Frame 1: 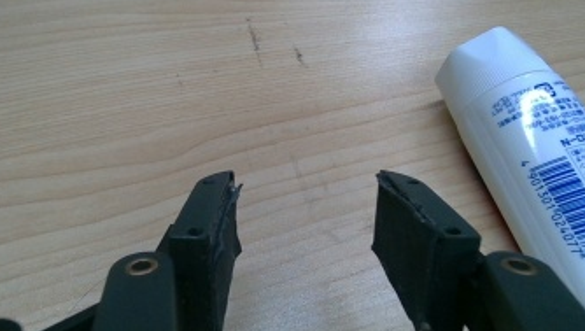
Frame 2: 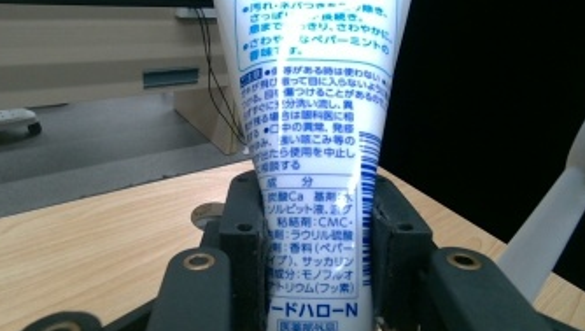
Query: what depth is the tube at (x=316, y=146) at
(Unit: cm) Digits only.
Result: 8.4
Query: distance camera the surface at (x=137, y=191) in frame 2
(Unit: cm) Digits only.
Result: 39.1
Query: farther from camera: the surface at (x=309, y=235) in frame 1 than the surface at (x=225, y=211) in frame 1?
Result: yes
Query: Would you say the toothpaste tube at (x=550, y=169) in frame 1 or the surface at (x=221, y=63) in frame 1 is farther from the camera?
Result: surface at (x=221, y=63) in frame 1
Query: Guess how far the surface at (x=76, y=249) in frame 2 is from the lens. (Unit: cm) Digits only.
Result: 30.9
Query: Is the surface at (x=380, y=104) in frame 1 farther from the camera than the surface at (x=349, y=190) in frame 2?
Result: yes
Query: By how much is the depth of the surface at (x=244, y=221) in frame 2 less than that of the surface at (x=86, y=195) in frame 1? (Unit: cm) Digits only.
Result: 7.1
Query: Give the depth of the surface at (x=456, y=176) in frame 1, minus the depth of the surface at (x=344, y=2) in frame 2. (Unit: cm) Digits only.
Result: 7.6
